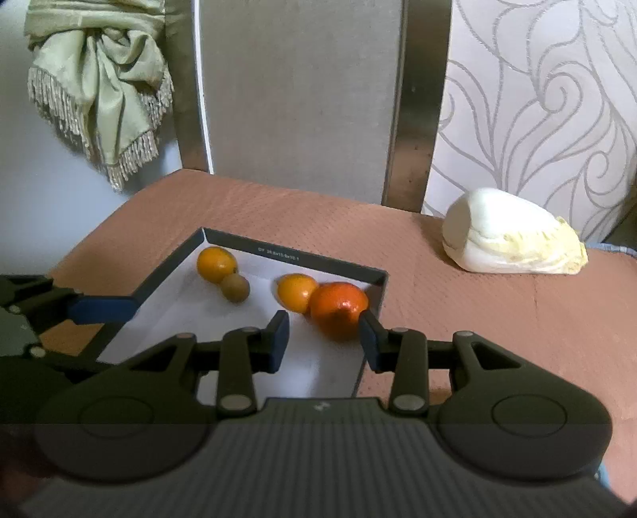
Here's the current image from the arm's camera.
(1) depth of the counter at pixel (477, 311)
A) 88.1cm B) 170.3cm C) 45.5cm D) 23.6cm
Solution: D) 23.6cm
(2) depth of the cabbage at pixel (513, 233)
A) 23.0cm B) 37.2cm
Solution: A) 23.0cm
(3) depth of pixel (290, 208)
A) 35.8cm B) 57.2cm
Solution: A) 35.8cm
